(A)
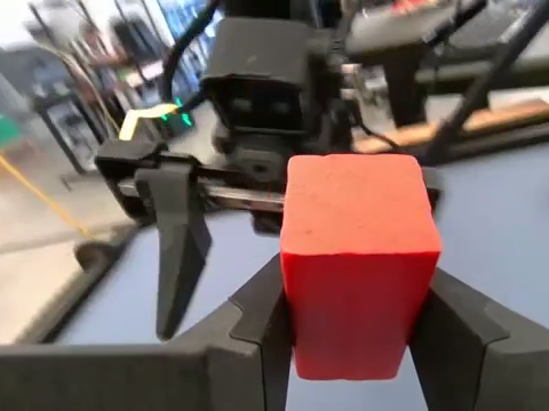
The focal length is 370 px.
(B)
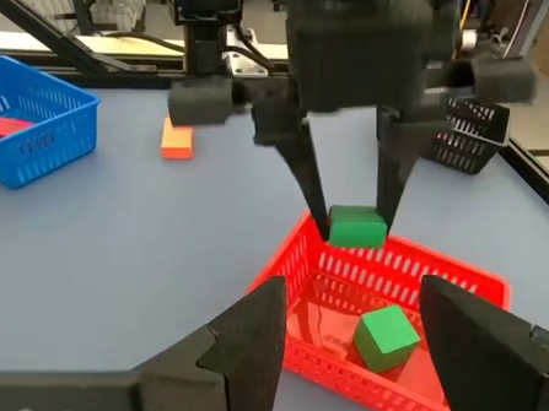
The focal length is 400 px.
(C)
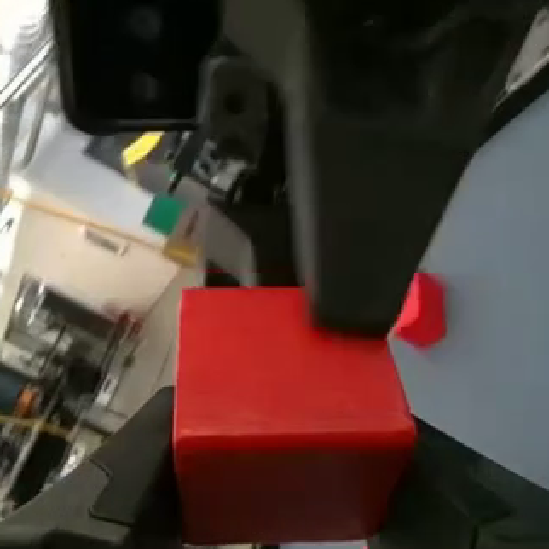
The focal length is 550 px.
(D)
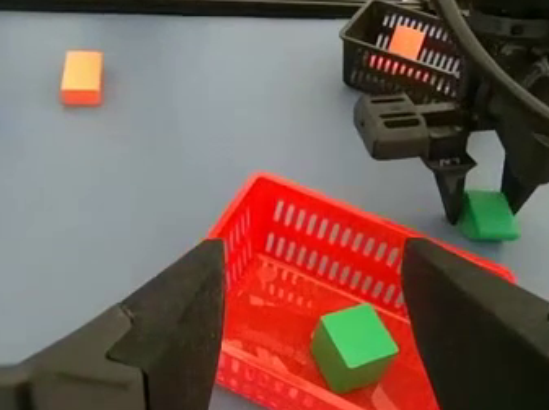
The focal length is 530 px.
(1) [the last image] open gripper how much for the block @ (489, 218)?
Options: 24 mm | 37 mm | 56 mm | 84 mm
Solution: 37 mm
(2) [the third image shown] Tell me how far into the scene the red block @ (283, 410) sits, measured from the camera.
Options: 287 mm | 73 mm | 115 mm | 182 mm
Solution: 73 mm
